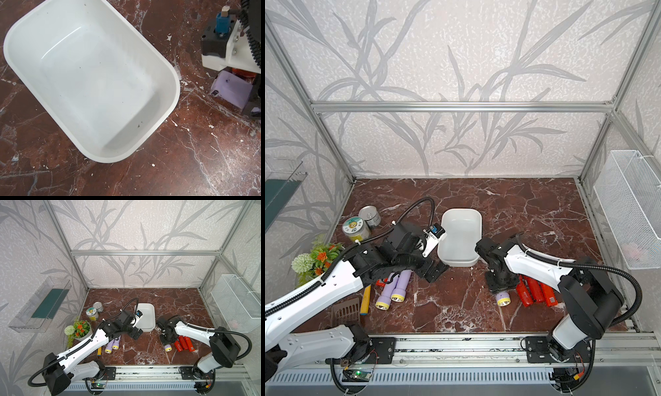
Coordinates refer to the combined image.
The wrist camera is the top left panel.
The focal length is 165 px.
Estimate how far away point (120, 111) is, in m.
0.28
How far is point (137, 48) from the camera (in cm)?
27.3
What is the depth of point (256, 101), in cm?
18.9
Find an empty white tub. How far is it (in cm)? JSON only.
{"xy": [17, 35], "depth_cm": 24.4}
